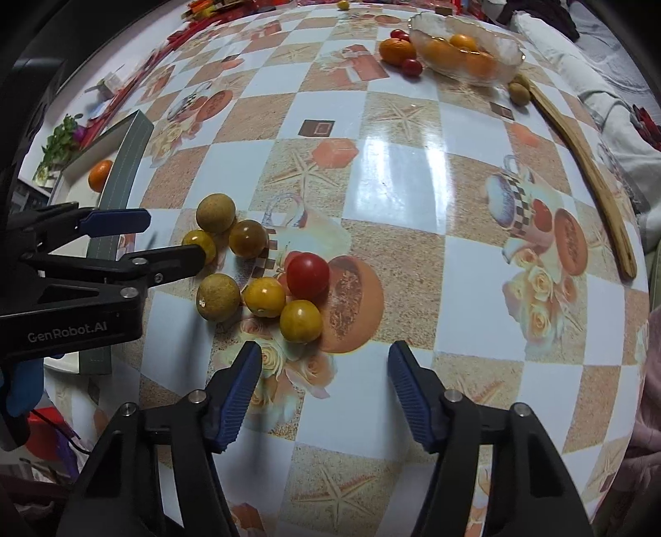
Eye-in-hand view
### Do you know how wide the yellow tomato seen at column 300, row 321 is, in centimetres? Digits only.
2

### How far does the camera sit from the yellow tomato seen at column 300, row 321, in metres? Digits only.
0.12

